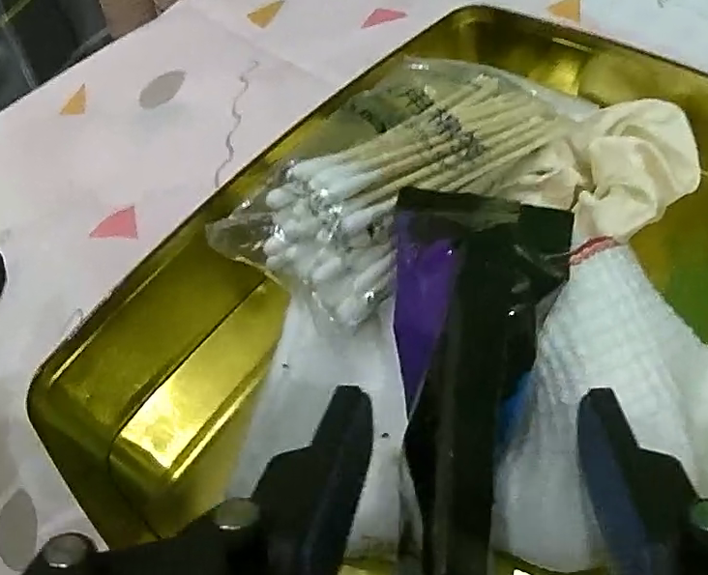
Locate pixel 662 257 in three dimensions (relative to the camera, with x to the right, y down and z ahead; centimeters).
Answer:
(11.0, -1.0, 19.4)

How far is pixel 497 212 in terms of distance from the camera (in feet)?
0.481

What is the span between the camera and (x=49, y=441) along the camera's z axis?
0.514 ft

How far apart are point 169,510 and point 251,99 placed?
20.9 cm

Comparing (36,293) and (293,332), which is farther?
(36,293)

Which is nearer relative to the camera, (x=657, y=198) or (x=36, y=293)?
(x=657, y=198)

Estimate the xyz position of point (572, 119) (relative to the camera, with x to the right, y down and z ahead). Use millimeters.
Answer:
(77, -60, 197)

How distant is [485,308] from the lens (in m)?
0.123

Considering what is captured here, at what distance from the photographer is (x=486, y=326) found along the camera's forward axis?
0.121 m

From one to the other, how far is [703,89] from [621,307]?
10.8cm

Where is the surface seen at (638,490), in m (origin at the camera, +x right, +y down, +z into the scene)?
(0.043, 0.033, 0.082)

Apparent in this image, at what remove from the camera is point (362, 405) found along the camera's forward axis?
0.380 ft

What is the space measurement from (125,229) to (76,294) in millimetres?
38

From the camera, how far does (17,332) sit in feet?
0.792

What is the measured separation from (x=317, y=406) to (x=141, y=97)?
0.832ft

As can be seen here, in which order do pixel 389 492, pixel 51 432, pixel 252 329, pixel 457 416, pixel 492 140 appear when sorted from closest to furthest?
pixel 457 416 < pixel 389 492 < pixel 51 432 < pixel 492 140 < pixel 252 329

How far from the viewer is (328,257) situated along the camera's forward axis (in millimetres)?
167

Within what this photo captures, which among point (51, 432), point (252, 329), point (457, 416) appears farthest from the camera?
point (252, 329)

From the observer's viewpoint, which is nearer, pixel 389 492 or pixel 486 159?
pixel 389 492

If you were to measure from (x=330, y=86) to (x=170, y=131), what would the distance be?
0.292ft

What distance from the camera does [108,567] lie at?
7.8 cm

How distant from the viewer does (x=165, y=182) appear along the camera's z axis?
0.905 ft

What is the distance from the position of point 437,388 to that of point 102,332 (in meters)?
0.114
